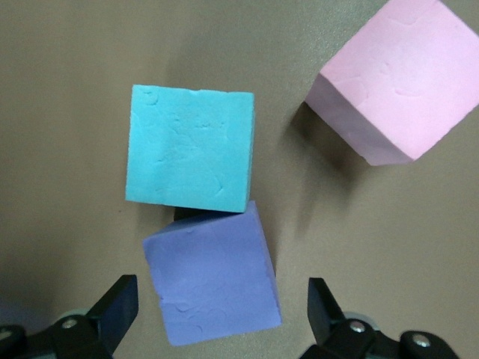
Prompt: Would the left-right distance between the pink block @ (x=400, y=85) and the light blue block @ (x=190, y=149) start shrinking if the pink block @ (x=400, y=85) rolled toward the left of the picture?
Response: Yes

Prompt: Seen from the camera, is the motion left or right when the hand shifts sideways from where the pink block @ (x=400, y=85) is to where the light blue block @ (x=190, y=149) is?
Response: Left

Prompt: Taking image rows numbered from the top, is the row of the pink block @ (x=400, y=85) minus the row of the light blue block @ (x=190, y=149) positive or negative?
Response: Negative

